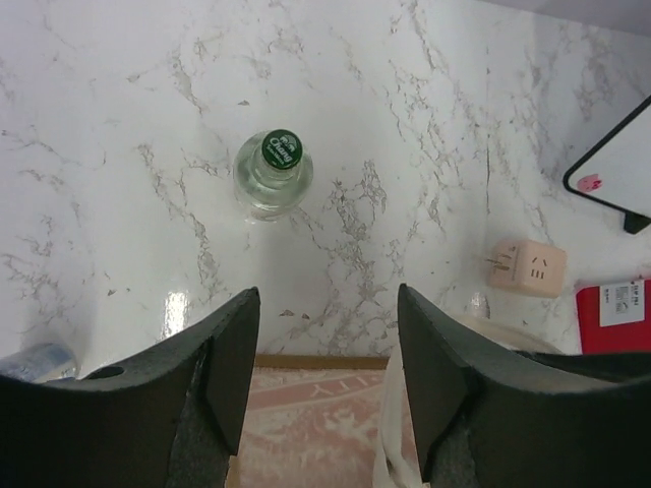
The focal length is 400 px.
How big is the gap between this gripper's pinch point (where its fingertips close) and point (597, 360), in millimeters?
154

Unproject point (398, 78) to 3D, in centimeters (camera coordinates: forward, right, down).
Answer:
(46.6, 7.8, -19.5)

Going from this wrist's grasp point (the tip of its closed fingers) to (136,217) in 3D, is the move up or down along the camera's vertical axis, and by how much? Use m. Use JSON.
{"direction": "up", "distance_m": 0.047}

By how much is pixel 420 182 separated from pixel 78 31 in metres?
0.39

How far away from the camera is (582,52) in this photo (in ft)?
1.74

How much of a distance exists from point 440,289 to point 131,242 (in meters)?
0.34

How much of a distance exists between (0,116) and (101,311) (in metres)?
0.20

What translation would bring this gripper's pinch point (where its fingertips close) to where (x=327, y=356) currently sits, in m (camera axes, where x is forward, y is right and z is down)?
(0.281, -0.003, 0.101)

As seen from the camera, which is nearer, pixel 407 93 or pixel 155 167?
pixel 155 167

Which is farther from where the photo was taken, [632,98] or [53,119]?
[632,98]

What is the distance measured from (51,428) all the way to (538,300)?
0.54m

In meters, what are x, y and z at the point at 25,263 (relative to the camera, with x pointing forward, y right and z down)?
(0.369, -0.286, 0.017)

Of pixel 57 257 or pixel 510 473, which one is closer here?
pixel 510 473

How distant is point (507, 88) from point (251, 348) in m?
0.50

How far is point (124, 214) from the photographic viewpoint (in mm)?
391

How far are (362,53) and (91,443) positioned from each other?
48.0 centimetres

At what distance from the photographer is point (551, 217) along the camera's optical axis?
505 millimetres

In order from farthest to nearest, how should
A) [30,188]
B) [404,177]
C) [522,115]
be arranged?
[522,115] → [404,177] → [30,188]

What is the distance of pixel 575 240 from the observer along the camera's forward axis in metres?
0.51

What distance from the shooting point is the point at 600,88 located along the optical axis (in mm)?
534

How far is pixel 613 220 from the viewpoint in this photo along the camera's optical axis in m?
0.53

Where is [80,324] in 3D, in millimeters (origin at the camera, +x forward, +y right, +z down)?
(377, -239, 76)

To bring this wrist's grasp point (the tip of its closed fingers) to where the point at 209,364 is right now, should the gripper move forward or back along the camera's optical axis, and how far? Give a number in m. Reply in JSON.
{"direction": "back", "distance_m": 0.062}

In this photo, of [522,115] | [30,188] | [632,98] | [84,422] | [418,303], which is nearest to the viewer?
[84,422]

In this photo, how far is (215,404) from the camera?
3.60 inches

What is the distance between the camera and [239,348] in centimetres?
11.6

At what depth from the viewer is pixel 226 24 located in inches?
16.63
